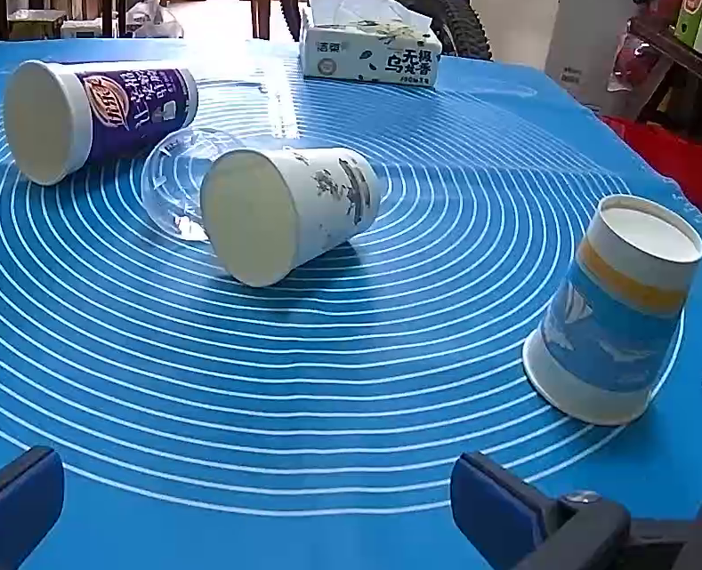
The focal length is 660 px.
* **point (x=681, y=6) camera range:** 113.1 cm
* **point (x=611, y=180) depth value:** 51.5 cm
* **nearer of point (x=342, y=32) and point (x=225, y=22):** point (x=342, y=32)
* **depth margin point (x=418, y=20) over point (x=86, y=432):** 35.4 cm
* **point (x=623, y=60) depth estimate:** 137.8 cm
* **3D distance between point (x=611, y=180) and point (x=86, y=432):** 44.3 cm
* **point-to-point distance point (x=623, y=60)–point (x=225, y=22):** 133.4 cm
